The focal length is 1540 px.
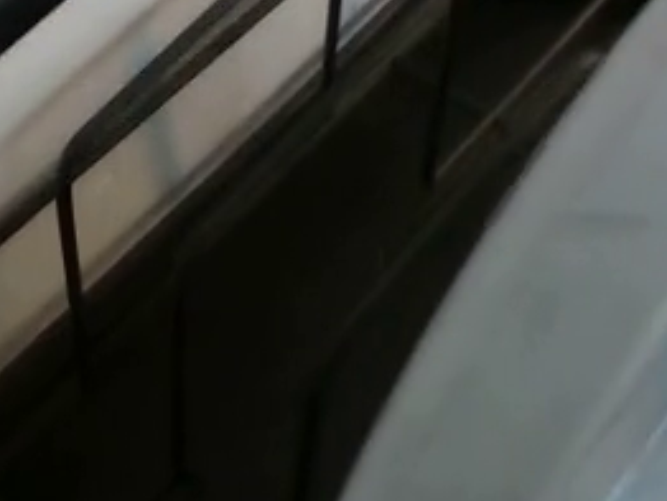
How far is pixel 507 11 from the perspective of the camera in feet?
1.414

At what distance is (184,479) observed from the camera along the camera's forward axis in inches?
13.64

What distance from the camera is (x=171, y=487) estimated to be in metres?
0.345

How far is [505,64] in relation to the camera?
421 mm

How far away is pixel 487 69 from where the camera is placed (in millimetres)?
420

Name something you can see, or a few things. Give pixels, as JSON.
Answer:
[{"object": "plate", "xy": [655, 308]}]

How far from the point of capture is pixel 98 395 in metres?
0.355
